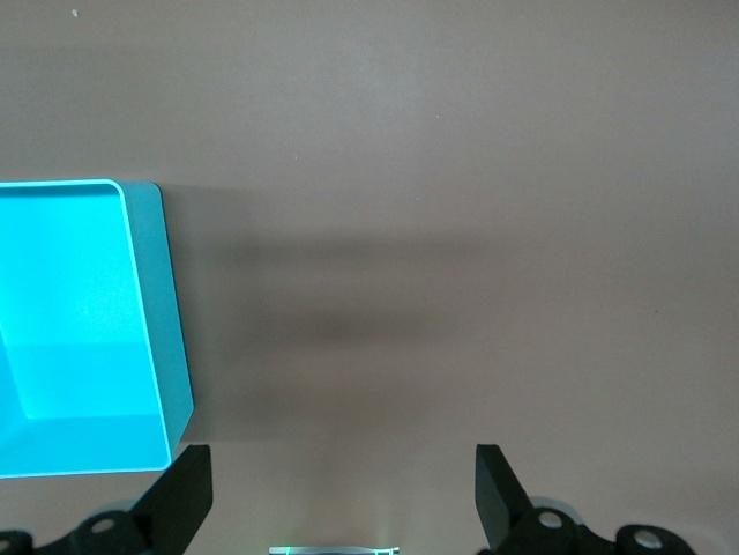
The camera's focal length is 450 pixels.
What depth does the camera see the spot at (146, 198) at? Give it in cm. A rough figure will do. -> About 46 cm.
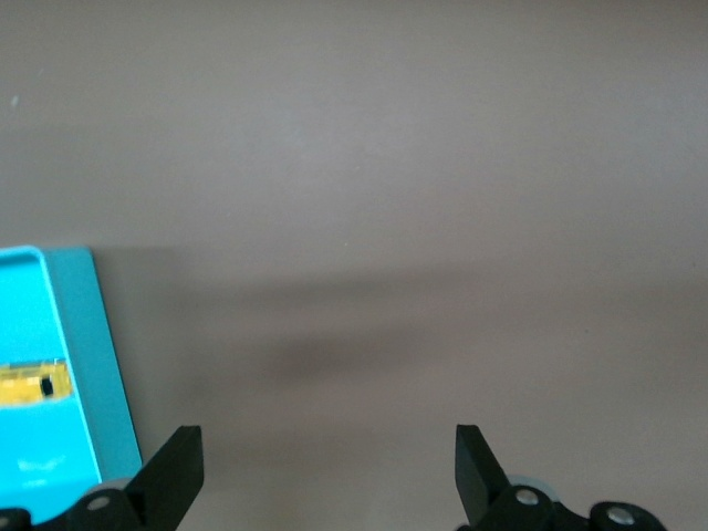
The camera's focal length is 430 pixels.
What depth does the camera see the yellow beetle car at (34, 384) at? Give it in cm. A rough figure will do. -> About 50 cm.
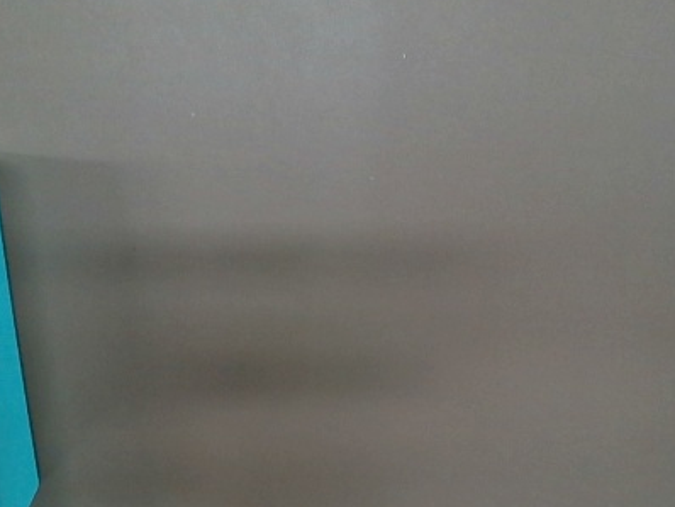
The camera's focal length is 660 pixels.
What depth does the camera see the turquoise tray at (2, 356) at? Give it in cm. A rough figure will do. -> About 49 cm.
